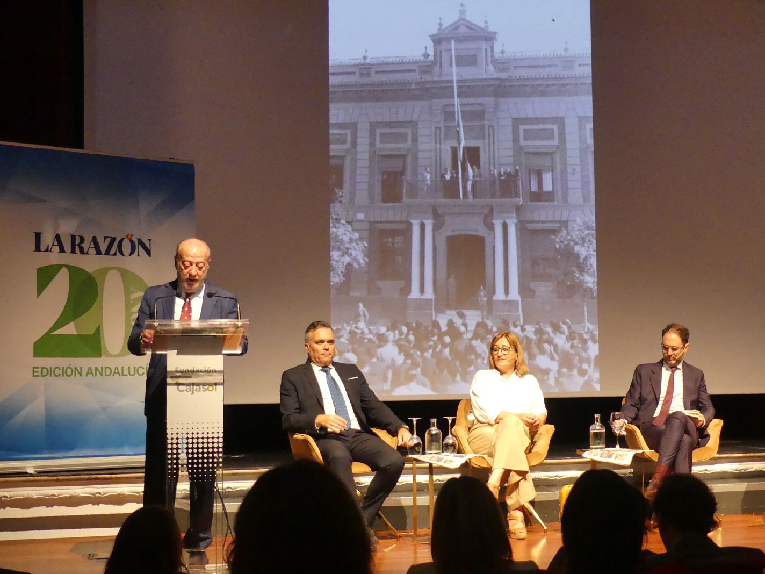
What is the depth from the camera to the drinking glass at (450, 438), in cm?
500.0
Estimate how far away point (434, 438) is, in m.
4.945
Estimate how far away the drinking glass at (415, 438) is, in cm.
473.4
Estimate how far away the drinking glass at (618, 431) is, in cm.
506.6
